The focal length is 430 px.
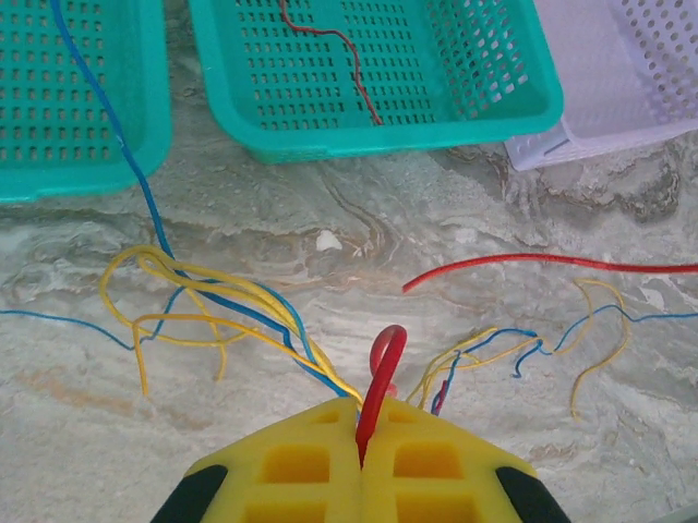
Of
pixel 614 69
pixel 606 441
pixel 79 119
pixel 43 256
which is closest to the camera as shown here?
pixel 43 256

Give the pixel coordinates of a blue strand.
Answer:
(107, 107)

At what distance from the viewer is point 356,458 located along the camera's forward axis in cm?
6.6

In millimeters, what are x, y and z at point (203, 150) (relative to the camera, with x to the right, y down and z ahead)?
(-120, -88, 339)

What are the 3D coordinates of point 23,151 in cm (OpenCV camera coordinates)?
(-23.1, -7.7, 29.5)

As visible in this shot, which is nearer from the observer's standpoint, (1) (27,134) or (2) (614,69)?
(1) (27,134)

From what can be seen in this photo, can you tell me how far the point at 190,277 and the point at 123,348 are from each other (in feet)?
0.214

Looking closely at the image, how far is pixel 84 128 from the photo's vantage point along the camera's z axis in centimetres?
31.1

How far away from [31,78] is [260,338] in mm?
254

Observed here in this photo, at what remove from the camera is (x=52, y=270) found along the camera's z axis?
0.289 m

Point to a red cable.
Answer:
[380, 366]

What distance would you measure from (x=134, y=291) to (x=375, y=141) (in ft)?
0.649

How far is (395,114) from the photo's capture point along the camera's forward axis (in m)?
0.398

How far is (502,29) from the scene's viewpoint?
1.161ft

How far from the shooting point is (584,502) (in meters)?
0.377

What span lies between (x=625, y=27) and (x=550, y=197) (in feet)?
0.887

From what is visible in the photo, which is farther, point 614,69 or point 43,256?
point 614,69

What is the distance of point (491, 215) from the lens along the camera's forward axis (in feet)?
1.353

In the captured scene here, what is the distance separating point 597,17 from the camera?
52.1 cm
